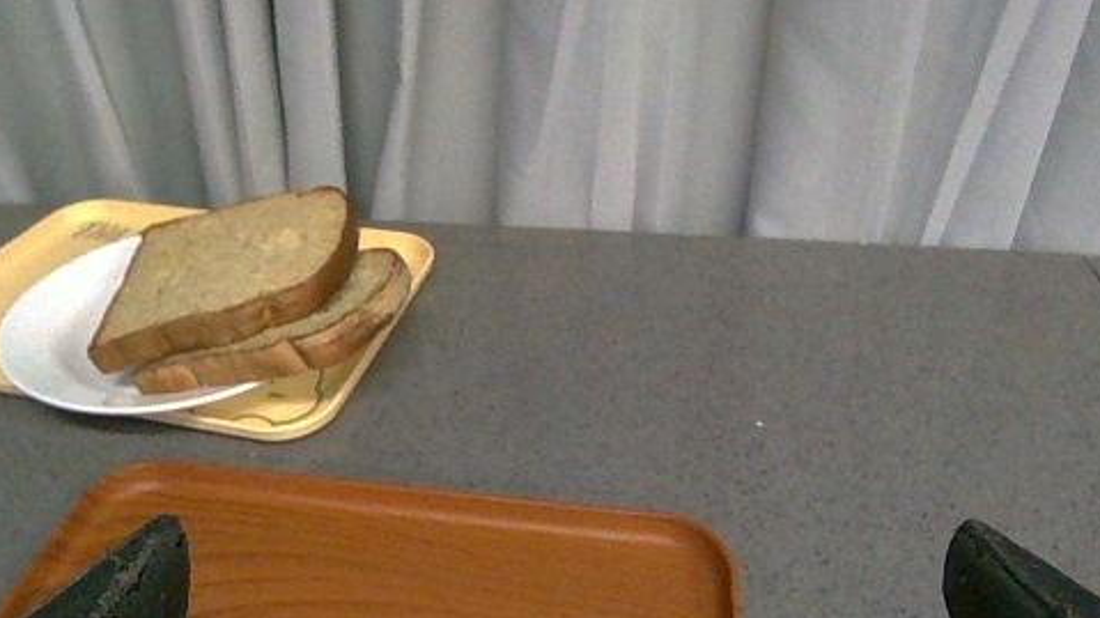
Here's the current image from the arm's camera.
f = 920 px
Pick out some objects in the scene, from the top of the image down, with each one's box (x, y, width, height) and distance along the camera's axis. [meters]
1. bread slice: [87, 186, 271, 186], 0.485 m
2. bread slice: [133, 248, 278, 145], 0.500 m

